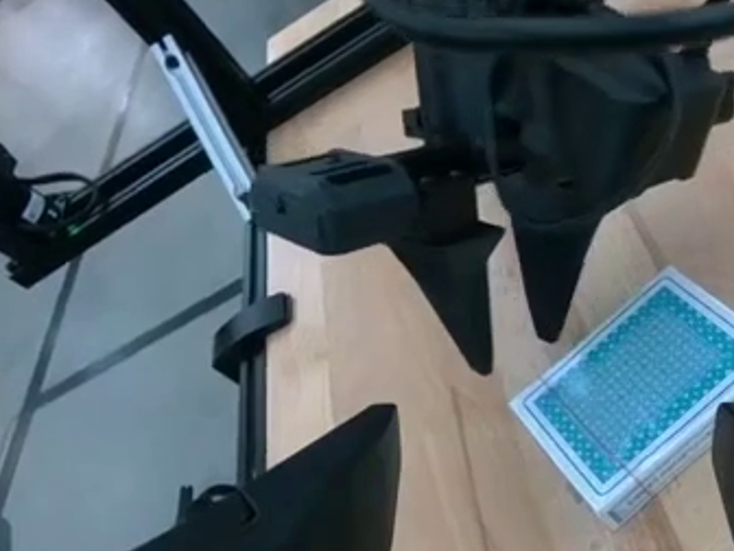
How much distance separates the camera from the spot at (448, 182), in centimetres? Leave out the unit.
23.2

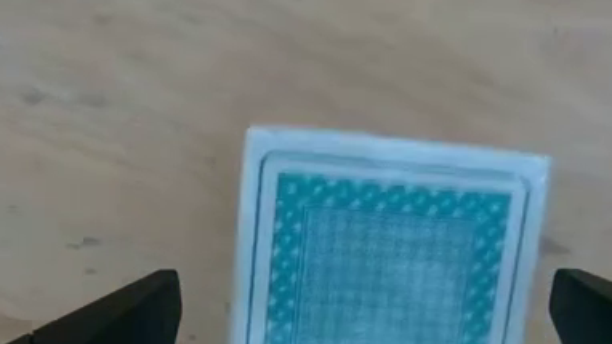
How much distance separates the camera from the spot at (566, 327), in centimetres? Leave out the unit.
9.9

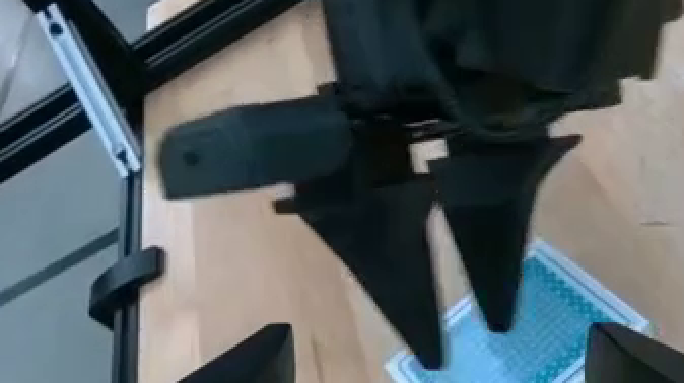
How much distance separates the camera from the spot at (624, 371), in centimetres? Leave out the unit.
8.8

